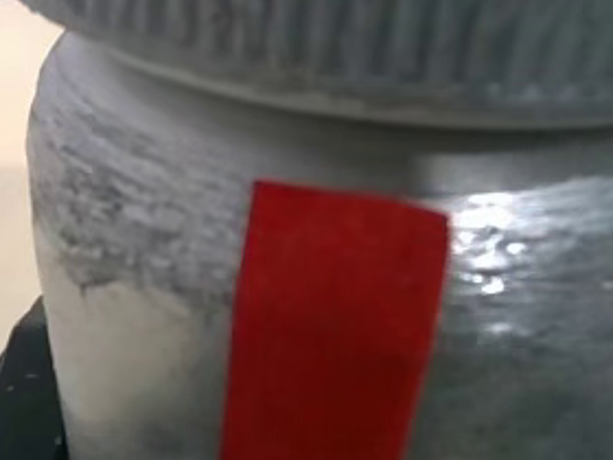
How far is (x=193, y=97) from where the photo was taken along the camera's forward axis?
5.6cm

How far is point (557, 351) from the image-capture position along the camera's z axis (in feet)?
0.182

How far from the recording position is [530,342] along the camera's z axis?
0.181 feet

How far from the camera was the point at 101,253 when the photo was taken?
0.056 m

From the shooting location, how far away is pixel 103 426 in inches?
2.21

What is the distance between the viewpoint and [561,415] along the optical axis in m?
0.056

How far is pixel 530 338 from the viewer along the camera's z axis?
0.055m
